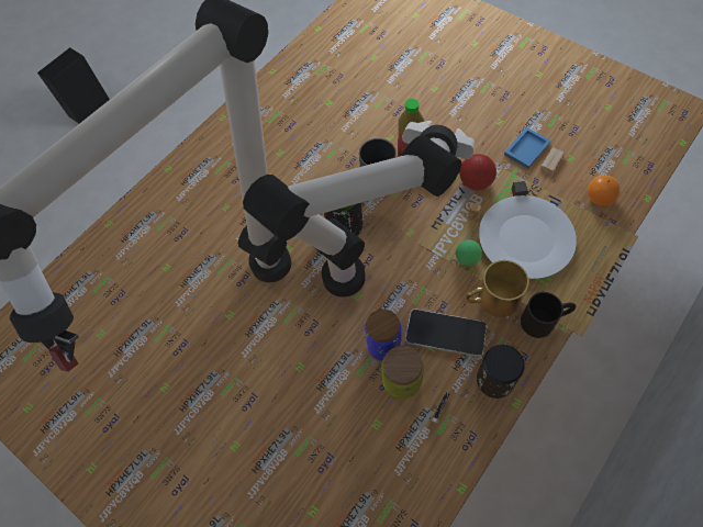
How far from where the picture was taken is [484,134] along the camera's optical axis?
4.749 feet

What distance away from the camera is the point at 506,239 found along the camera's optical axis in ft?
4.28

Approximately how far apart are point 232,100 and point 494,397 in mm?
724

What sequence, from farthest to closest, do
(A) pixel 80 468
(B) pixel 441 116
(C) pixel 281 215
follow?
(B) pixel 441 116
(A) pixel 80 468
(C) pixel 281 215

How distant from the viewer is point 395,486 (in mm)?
1091

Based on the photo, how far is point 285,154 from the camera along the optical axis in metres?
1.46

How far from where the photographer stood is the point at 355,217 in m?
1.27

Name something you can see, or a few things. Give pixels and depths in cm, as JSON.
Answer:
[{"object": "can", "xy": [500, 371], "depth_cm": 106.4}, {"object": "plate", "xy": [528, 235], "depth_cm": 130.6}, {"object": "mug", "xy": [503, 286], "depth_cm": 125.5}, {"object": "tray", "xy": [527, 147], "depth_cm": 141.8}]

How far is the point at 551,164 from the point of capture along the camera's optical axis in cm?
137.5

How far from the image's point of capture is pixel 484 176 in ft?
4.31

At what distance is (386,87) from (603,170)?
1.889 ft

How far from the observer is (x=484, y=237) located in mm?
1300

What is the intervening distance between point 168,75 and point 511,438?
1433mm

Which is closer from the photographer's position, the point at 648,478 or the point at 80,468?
the point at 80,468

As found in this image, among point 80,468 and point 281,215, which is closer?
point 281,215

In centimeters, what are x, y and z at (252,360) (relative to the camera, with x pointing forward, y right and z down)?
(122.1, -20.2, 19.8)

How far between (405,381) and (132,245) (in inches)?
27.95

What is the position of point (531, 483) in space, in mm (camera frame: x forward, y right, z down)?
(1703, 517, 633)
